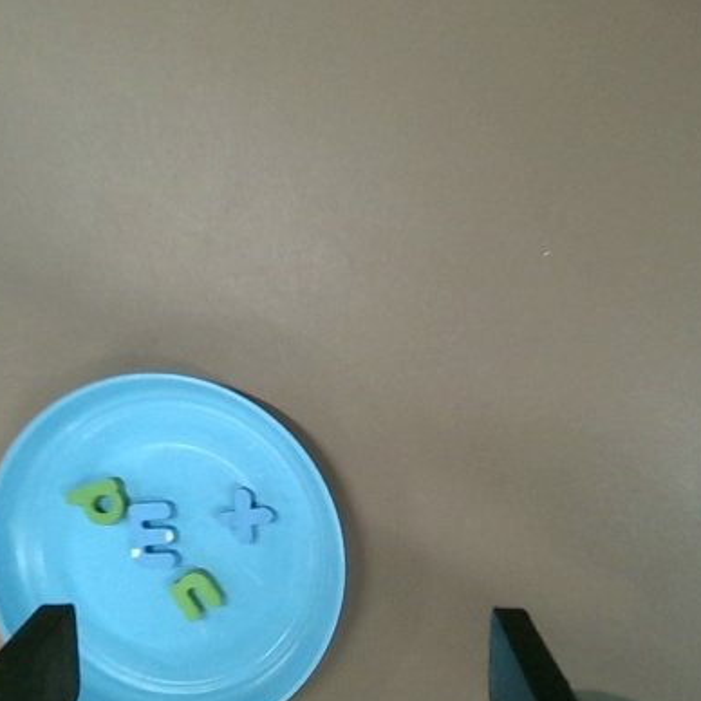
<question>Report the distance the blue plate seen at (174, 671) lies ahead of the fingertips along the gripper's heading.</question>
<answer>212mm</answer>
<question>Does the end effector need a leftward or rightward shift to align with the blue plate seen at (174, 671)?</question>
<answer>Left</answer>
